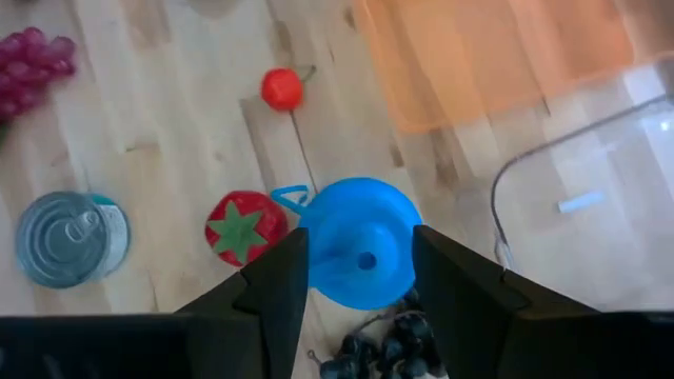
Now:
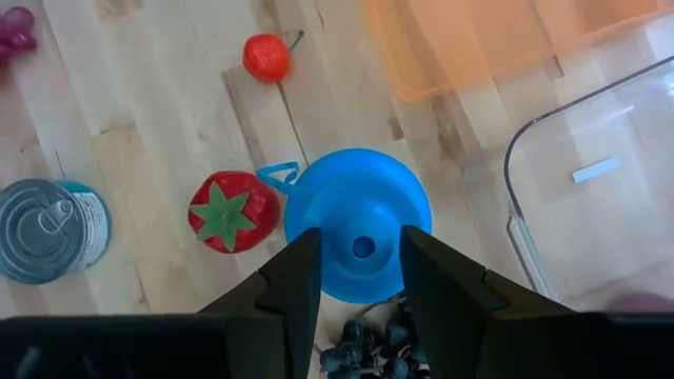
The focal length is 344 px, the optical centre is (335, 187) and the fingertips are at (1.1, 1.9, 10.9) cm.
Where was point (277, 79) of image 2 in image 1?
[290, 108]
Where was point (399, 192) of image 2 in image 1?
[398, 218]
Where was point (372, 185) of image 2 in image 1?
[374, 212]
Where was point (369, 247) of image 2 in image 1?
[371, 261]
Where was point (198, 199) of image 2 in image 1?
[215, 215]
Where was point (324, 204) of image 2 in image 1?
[333, 226]
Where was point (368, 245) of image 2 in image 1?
[371, 260]
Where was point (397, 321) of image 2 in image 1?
[393, 336]
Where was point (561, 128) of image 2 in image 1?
[547, 163]
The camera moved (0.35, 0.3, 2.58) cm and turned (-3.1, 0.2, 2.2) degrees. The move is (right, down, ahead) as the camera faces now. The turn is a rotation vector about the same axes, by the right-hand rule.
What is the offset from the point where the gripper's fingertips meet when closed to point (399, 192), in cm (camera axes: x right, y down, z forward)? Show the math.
Same point in image 1: (398, 218)
Lens distortion: small
With the camera's turn undone = (398, 218) rotated by (3.1, -0.2, -2.2) degrees = (397, 197)
Parallax in y = 197 - 192 = 5 px, too small to triangulate
Estimated depth ≈ 11.4 cm
Right of the camera = (x - centre x) × depth / focal length = (399 - 335) × 11.4 / 344 = 2.1 cm
Down from the camera = (y - centre y) × depth / focal length = (192 - 187) × 11.4 / 344 = 0.2 cm
From the fingertips = (right, down, depth) - fingertips = (2.1, 0.2, 11.4) - (1.1, 1.9, 10.9) = (1.0, -1.7, 0.5) cm
Would closing now pinch that exact spot? maybe
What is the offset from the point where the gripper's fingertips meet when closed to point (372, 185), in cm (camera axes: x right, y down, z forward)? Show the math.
Same point in image 1: (374, 212)
Lens distortion: small
With the camera's turn undone = (374, 212) rotated by (3.1, -0.2, -2.2) degrees = (373, 192)
Parallax in y = 192 - 185 = 7 px, too small to triangulate
Estimated depth ≈ 11.4 cm
Right of the camera = (x - centre x) × depth / focal length = (372 - 335) × 11.4 / 344 = 1.2 cm
Down from the camera = (y - centre y) × depth / focal length = (185 - 187) × 11.4 / 344 = -0.1 cm
From the fingertips = (right, down, depth) - fingertips = (1.2, -0.1, 11.4) - (1.1, 1.9, 10.9) = (0.1, -2.0, 0.5) cm
Would closing now pinch that exact spot? maybe
